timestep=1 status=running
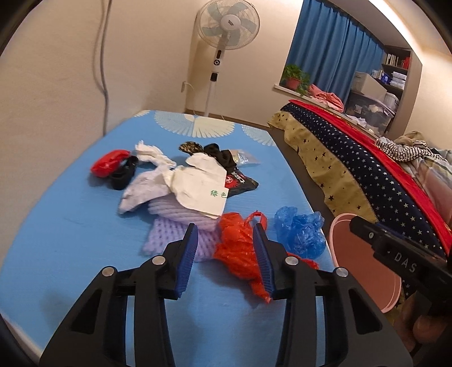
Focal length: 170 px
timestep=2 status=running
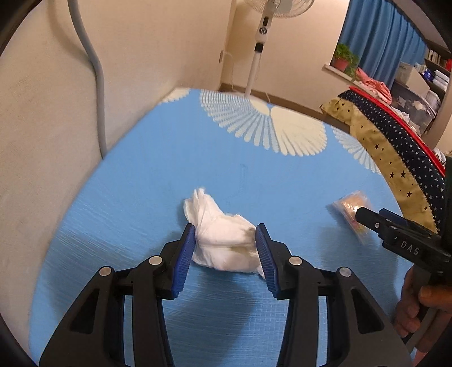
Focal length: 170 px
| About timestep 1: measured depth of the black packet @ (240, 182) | 12.6 inches |
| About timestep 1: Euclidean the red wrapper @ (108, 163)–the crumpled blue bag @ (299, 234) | 11.7 inches |
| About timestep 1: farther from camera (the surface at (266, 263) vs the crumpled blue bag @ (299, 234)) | the crumpled blue bag @ (299, 234) |
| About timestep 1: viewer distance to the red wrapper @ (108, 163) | 8.8 inches |
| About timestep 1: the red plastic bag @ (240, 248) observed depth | 6.4 inches |
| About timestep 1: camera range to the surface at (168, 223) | 8.0 inches |
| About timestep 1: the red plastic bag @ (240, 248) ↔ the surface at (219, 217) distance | 2.3 inches |
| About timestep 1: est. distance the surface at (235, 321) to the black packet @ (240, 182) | 9.2 inches |
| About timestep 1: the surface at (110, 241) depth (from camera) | 6.7 inches |
